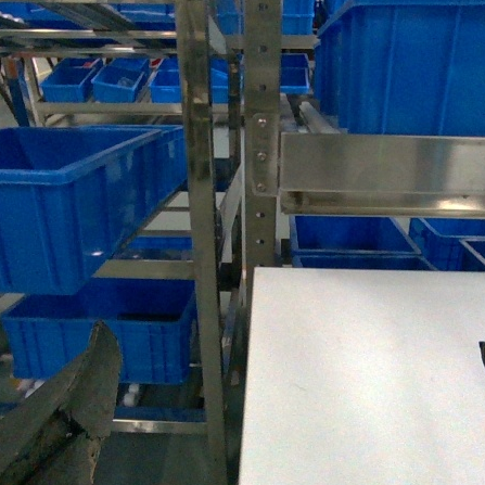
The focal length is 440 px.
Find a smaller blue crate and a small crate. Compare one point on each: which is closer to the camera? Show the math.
Smaller blue crate: pixel (437, 237), depth: about 131.9 cm
Small crate: pixel (149, 354), depth: about 99.7 cm
Comparison: 99.7 < 131.9
Closer to the camera: small crate
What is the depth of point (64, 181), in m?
0.53
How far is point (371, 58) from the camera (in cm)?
48.8
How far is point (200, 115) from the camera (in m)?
0.61
